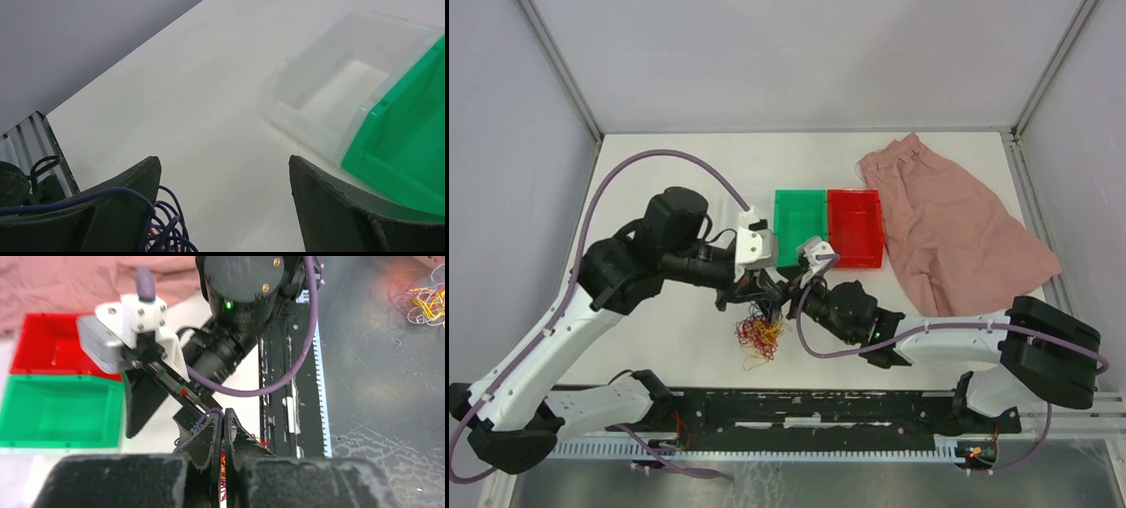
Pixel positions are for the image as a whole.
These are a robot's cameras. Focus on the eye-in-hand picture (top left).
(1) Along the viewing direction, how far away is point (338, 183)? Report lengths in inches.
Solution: I'd say 3.9 inches.
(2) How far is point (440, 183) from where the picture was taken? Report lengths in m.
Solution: About 0.264 metres.
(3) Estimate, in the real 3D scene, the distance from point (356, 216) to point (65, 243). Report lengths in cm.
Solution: About 7.5 centimetres.
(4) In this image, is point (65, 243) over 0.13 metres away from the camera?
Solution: no
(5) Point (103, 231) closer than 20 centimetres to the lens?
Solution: yes
